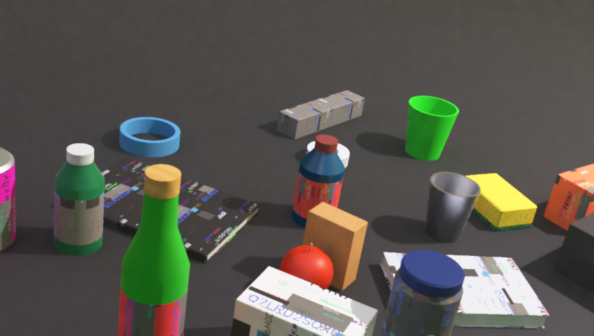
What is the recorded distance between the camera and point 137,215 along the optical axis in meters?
1.003

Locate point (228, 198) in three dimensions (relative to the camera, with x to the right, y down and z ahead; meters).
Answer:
(-0.094, 0.042, 1.074)

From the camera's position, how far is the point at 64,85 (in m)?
1.360

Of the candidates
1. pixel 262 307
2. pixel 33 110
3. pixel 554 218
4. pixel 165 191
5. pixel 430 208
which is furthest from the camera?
pixel 33 110

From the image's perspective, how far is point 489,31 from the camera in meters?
2.071

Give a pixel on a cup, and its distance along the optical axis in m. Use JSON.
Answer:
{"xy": [429, 127], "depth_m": 1.268}

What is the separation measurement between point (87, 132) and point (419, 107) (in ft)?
1.791

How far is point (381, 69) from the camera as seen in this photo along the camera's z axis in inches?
66.04

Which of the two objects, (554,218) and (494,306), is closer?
(494,306)

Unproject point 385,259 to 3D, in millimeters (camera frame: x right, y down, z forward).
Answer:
(112, 116, 992)

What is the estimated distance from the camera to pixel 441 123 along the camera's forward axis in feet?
4.146

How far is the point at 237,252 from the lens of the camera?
983 mm

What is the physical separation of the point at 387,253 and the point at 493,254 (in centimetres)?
17.1

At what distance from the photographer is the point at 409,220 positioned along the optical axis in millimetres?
1119

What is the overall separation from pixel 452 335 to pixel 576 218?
355mm

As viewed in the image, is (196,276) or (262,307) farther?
(196,276)

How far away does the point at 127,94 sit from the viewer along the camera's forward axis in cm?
136.4

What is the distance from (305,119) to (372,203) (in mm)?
225
